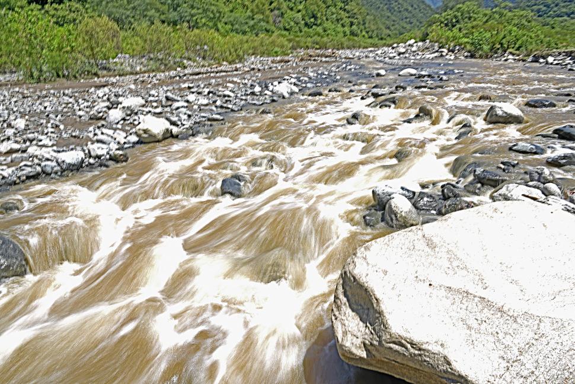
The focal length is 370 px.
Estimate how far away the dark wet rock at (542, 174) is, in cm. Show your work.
Opposite edges: (528, 176), (554, 176)
Real size ≈ 33.9 cm
Size in the image = 554 - 528 = 26 px
Distance = focal length × real size / size in the image = 370 × 33.9 / 26 = 482.4 cm
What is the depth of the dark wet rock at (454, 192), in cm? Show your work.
Opposite edges: (441, 194), (466, 190)
Real size ≈ 34.3 cm
Size in the image = √((466 - 441)² + (194 - 190)²) = 25 px
Distance = focal length × real size / size in the image = 370 × 34.3 / 25 = 507.6 cm
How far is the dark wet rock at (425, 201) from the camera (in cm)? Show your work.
Opposite edges: (412, 203), (438, 203)
Real size ≈ 33.8 cm
Size in the image = 438 - 412 = 26 px
Distance = focal length × real size / size in the image = 370 × 33.8 / 26 = 481.0 cm
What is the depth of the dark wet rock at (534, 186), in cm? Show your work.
Opposite edges: (525, 183), (543, 190)
Real size ≈ 24.1 cm
Size in the image = √((543 - 525)² + (190 - 183)²) = 19 px
Distance = focal length × real size / size in the image = 370 × 24.1 / 19 = 469.3 cm
